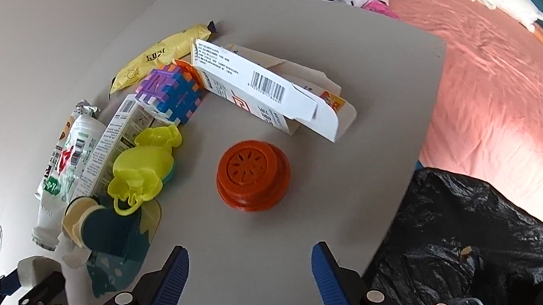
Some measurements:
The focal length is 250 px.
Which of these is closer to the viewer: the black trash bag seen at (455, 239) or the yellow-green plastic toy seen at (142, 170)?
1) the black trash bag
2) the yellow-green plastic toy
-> 2
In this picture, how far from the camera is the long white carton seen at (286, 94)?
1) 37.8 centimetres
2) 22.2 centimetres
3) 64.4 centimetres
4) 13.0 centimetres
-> 4
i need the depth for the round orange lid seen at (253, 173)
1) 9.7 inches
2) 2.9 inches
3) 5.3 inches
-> 3
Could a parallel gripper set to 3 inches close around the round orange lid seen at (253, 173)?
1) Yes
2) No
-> 1
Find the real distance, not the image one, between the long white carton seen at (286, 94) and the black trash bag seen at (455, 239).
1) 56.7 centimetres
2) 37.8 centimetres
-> 2
